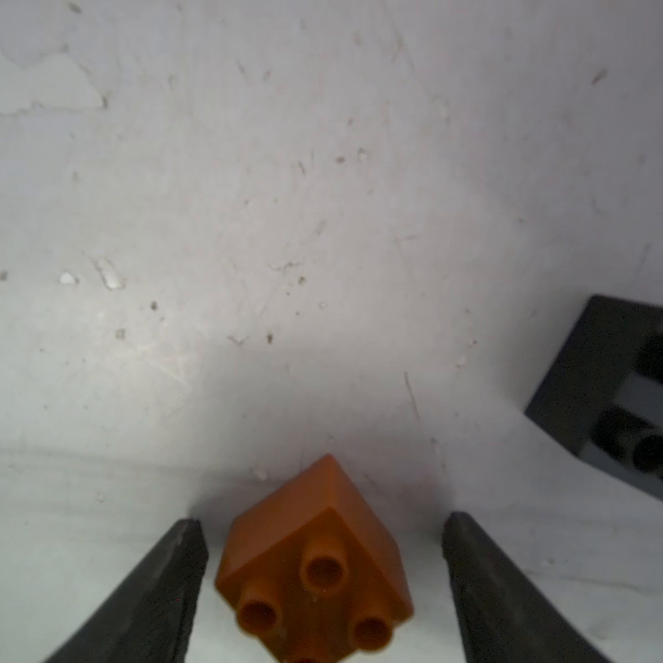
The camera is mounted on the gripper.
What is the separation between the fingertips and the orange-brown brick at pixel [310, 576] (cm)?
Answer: Measured from the fingertips, the orange-brown brick at pixel [310, 576] is 2.2 centimetres away.
